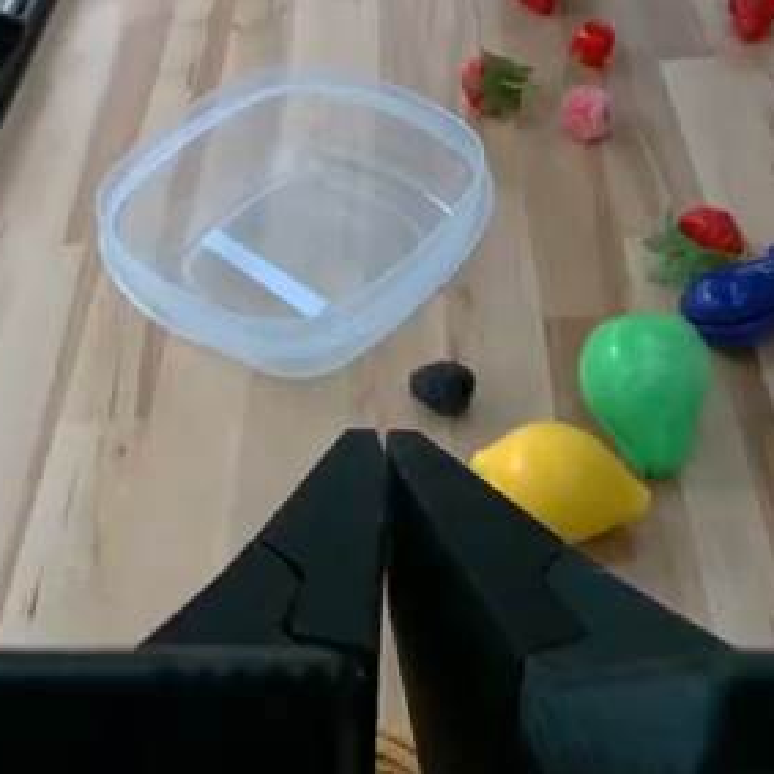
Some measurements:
To shift a digital zoom from framing the black berry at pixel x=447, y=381 to framing the green fruit at pixel x=646, y=356, which horizontal direction must the view pan in the image, right or left? Answer in JSON.
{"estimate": "right"}
Would a gripper moving from the green fruit at pixel x=646, y=356 to the black berry need to go leftward in the frame? Answer in JSON.
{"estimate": "yes"}
